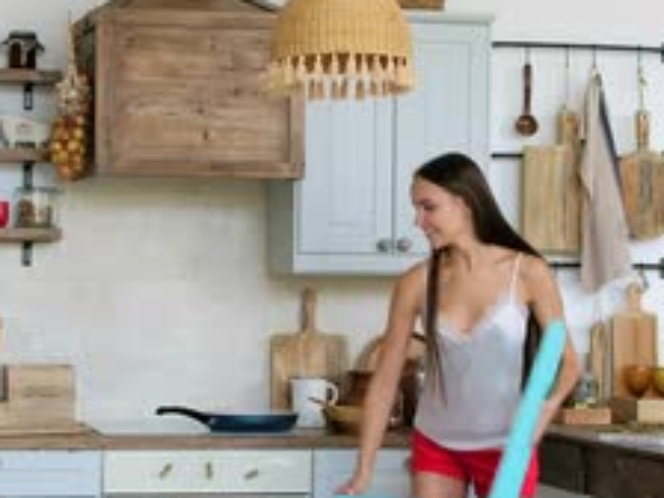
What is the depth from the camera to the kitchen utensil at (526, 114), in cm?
630.9
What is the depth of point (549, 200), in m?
6.31
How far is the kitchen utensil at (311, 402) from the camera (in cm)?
603.9
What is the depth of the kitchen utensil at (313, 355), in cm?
616.4
